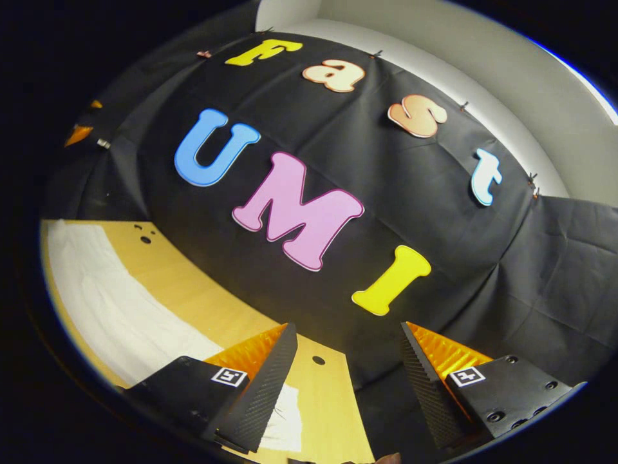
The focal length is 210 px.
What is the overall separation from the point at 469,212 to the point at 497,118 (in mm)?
668

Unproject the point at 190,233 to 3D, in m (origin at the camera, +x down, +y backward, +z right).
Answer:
(0.004, -0.765, -0.499)

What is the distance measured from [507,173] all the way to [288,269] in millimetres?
1077

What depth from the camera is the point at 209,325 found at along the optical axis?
0.55 meters

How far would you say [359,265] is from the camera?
68.4cm

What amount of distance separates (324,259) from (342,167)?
35.8 cm

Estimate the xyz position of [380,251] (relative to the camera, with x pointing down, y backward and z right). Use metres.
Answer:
(0.076, -0.670, 0.241)

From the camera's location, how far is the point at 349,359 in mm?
770

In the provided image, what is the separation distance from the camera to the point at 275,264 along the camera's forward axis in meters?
0.72

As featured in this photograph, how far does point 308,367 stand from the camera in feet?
1.96

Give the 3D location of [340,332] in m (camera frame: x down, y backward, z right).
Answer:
(0.463, -0.744, 0.113)

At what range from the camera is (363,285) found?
693 millimetres

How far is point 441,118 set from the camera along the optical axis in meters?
0.58

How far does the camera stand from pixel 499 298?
1.856 feet

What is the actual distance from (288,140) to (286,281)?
1.870 ft

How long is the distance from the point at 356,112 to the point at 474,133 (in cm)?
54.4

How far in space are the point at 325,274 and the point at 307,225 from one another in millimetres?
200

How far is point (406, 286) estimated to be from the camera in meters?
0.67
